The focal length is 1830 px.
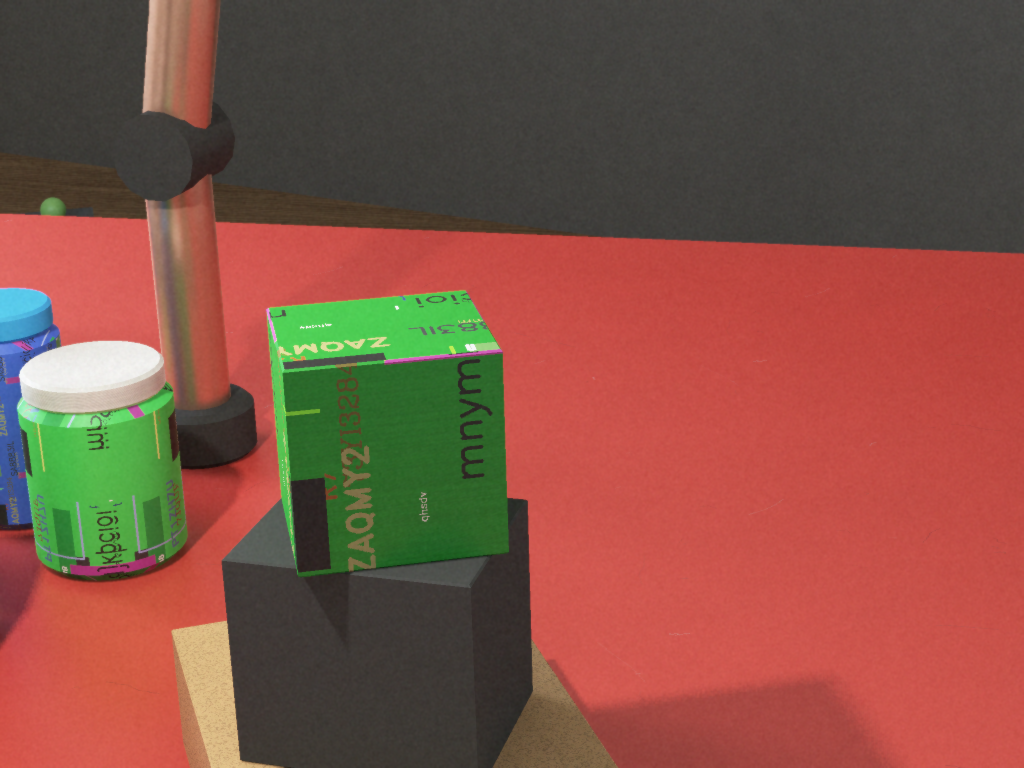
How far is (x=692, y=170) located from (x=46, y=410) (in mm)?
3649

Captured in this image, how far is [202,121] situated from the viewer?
1.065 meters

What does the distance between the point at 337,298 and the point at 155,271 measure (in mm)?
340

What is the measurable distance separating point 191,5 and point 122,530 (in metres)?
0.298

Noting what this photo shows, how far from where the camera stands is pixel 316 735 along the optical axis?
0.694 meters

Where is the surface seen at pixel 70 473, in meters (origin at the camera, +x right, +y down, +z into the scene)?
(-0.232, 0.047, 0.959)

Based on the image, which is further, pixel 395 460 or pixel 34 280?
pixel 34 280

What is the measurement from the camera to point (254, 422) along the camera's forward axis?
45.01 inches

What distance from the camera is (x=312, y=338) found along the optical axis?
0.662 meters

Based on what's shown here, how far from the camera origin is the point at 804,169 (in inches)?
170.92

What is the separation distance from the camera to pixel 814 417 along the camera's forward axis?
1.175 m

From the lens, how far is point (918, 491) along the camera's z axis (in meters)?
1.065

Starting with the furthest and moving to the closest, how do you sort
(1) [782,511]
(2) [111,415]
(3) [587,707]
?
(1) [782,511]
(2) [111,415]
(3) [587,707]

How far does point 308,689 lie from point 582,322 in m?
0.703

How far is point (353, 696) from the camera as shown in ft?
2.241

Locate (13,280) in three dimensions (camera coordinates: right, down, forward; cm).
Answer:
(-40.8, -8.5, 149.6)
